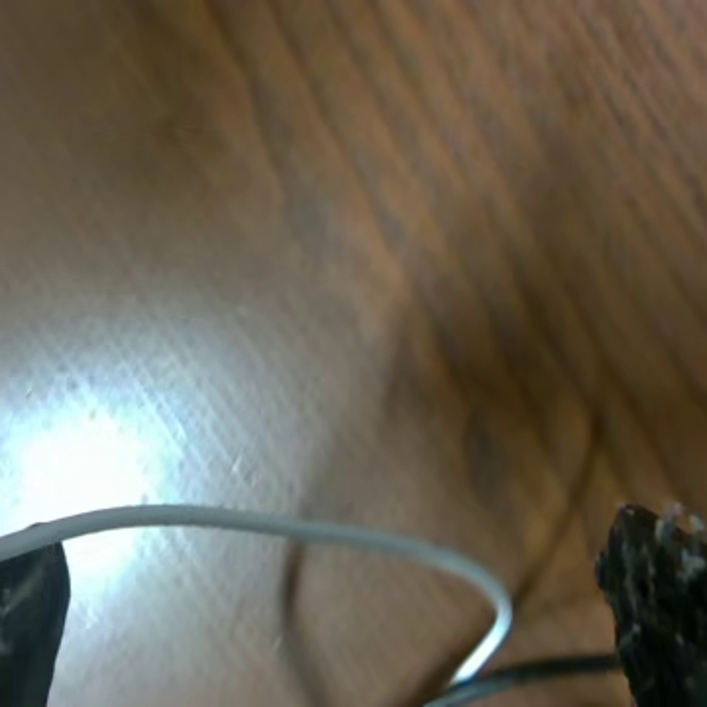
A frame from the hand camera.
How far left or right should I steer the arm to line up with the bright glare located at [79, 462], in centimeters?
My estimate is 7.3 centimeters to the left.
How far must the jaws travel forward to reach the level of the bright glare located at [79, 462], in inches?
About 3.5 inches along the axis.
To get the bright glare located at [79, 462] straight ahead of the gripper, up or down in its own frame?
Move down.
